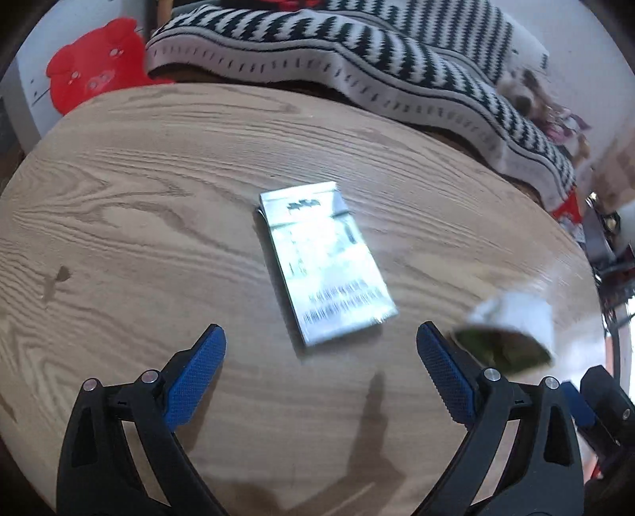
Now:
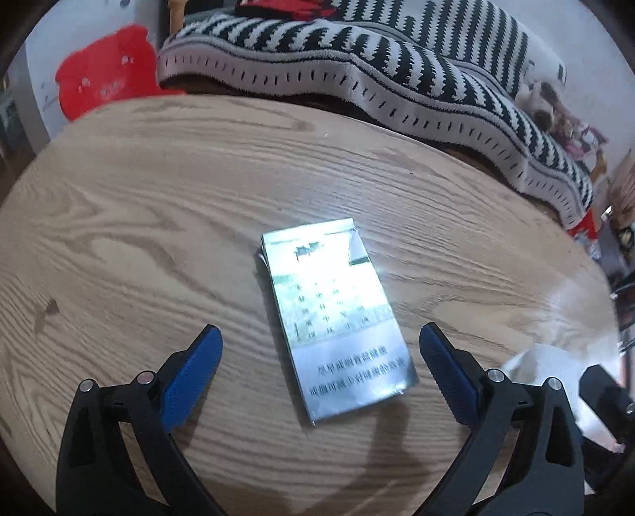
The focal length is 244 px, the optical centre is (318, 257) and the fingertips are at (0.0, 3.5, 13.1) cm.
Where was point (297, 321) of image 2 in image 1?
[292, 260]
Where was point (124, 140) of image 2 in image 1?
[123, 124]
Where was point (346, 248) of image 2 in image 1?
[330, 205]
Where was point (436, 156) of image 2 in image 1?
[411, 134]
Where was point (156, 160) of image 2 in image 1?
[157, 140]
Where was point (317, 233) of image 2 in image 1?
[306, 192]
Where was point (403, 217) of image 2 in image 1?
[378, 183]
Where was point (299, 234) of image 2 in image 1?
[290, 193]
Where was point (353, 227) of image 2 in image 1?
[335, 189]
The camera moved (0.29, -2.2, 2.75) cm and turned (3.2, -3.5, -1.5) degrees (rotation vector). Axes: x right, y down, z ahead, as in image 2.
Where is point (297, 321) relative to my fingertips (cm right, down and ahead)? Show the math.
Match in image 1: (292, 260)
Lens distortion: small
Corrected for the turn = (292, 260) rotated by (-3.2, 3.5, 1.5) degrees = (307, 273)
Shift in y = 273 - 321 = -48 px
Pixels from centre = 273 - 257 = 16 px
Depth = (focal length * move down - pixels from centre * move ahead) / shift = (244 * (-2.2) - 16 * 2.75) / (-48) = (-536.8 - 44) / (-48) = -580.8 / (-48) = 12.1 cm
Right of the camera = (x - centre x) * depth / focal length = (297 - 318) * 12.1 / 244 = -1.0 cm
Down from the camera = (y - centre y) * depth / focal length = (321 - 257) * 12.1 / 244 = 3.2 cm
Offset = (right, down, depth) - fingertips = (-1.0, 3.2, 12.1) - (0.0, 3.5, 13.1) = (-1.0, -0.3, -1.0) cm
Between the fingers? yes
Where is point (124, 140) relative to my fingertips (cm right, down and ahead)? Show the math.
Match in image 1: (123, 124)
Lens distortion: too large to triangulate
Depth by eye ≈ 17.8 cm
Right of the camera ≈ -21.1 cm
Down from the camera ≈ -12.7 cm
Offset = (right, down, depth) - fingertips = (-21.1, -12.7, 17.8) - (0.0, 3.5, 13.1) = (-21.1, -16.2, 4.7) cm
Between the fingers? no
